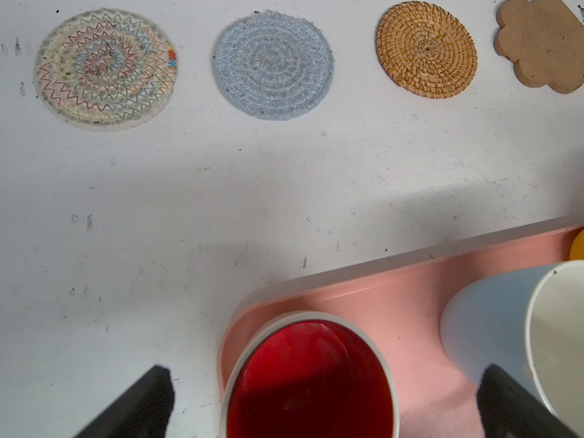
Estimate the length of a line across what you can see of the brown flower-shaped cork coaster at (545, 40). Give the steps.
Physical size: about 11.8 cm
Opposite edges: (506, 1), (580, 85)
Size in the image = sqrt((580 - 506)^2 + (85 - 1)^2) = 112 px
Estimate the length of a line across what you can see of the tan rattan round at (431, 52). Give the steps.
Physical size: about 10.6 cm
Opposite edges: (378, 26), (474, 73)
Size in the image = sqrt((474 - 378)^2 + (73 - 26)^2) = 107 px
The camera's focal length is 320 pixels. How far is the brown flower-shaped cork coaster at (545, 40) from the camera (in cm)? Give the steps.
Distance = focal length * physical size / size in the image = 320 * 11.8 / 112 = 33.7 cm
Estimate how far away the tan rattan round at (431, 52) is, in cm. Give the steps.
Distance = focal length * physical size / size in the image = 320 * 10.6 / 107 = 31.7 cm
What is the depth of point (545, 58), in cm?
34.4
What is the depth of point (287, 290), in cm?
24.2
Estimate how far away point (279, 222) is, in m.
0.255
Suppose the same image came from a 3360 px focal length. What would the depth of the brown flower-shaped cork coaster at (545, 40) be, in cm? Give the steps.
Distance = focal length * physical size / size in the image = 3360 * 11.8 / 112 = 354.0 cm
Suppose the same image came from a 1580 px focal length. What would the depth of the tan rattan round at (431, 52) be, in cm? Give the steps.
Distance = focal length * physical size / size in the image = 1580 * 10.6 / 107 = 156.5 cm
